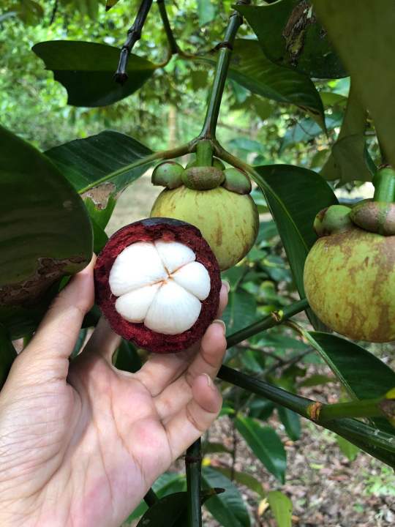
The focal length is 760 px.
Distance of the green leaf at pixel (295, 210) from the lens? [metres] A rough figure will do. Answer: About 0.41 meters.
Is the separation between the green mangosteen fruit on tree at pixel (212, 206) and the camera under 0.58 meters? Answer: Yes.
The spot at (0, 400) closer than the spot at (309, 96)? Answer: Yes.
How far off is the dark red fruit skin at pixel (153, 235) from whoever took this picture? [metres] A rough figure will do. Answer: About 0.37 meters.
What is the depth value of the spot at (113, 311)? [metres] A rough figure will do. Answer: About 0.38 meters.
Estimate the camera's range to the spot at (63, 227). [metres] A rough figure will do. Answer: About 0.32 meters.
